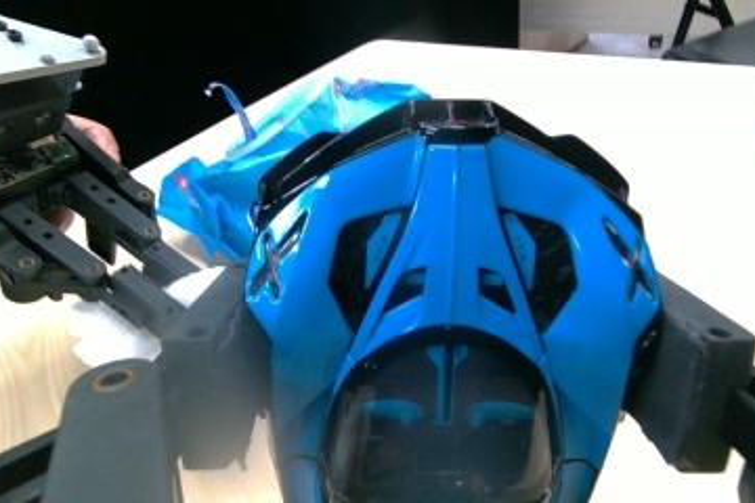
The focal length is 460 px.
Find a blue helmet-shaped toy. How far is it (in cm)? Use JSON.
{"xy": [451, 294], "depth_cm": 6.5}
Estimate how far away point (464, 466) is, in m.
0.07
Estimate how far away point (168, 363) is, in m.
0.07
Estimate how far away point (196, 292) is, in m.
0.20
